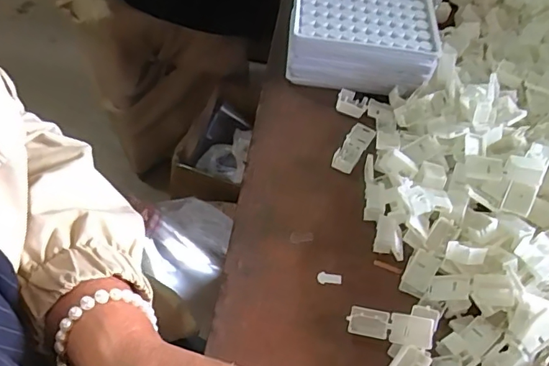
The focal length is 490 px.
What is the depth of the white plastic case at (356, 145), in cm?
41.5
